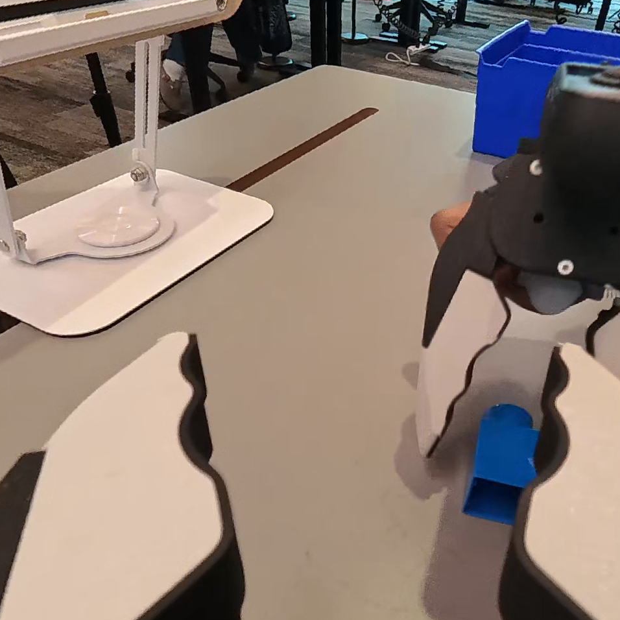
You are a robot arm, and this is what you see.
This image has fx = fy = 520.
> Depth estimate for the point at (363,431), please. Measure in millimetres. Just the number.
286
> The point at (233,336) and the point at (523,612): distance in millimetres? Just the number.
303
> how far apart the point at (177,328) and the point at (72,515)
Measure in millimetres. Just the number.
295
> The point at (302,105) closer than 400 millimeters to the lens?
No
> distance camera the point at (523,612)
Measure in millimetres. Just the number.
65
